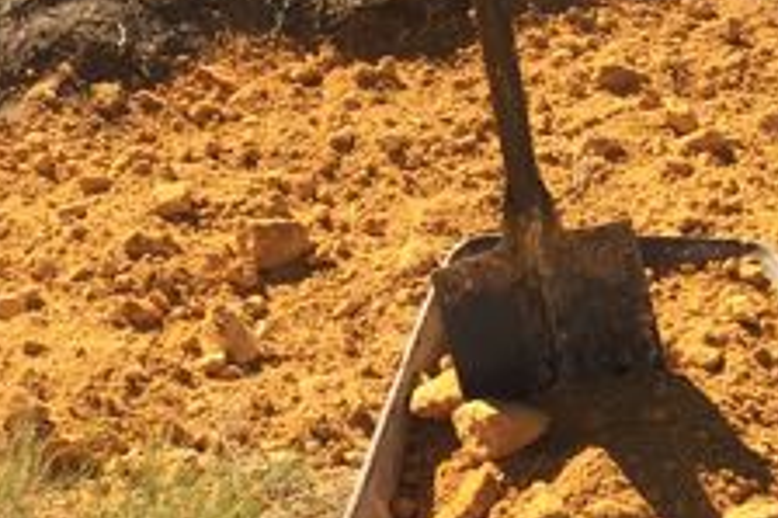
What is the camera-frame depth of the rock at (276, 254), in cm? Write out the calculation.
Edges: (245, 250), (316, 250)
Physical size across the view ~ 14.7 cm
Size in the image = 316 - 245 = 71 px
Focal length ~ 2380 px
Depth = focal length * physical size / size in the image = 2380 * 14.7 / 71 = 492.8 cm
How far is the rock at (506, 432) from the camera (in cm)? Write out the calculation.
Edges: (453, 424), (546, 432)
Physical size across the view ~ 12.5 cm
Size in the image = sqrt((546 - 453)**2 + (432 - 424)**2) = 93 px
Depth = focal length * physical size / size in the image = 2380 * 12.5 / 93 = 319.9 cm
